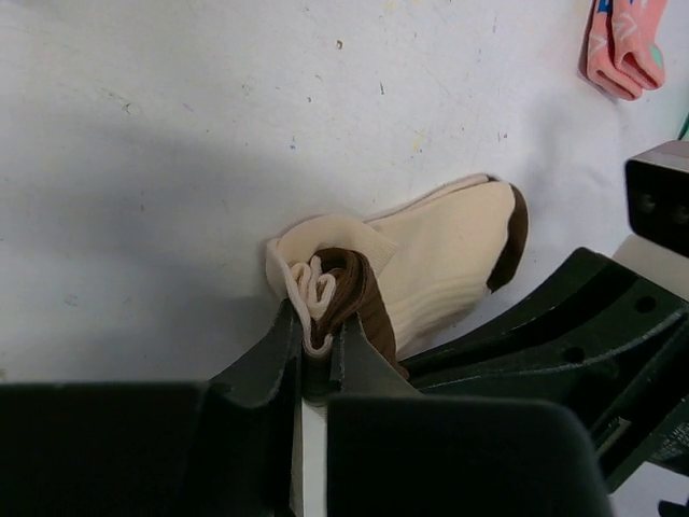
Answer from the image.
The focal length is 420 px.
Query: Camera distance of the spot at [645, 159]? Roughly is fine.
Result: 19 cm
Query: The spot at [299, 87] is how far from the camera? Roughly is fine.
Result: 14 cm
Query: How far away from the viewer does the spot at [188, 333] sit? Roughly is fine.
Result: 14 cm
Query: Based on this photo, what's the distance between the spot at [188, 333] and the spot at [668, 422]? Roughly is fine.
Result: 19 cm
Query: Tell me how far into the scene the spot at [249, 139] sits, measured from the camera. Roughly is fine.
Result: 14 cm
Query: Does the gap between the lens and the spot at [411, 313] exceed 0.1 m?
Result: yes
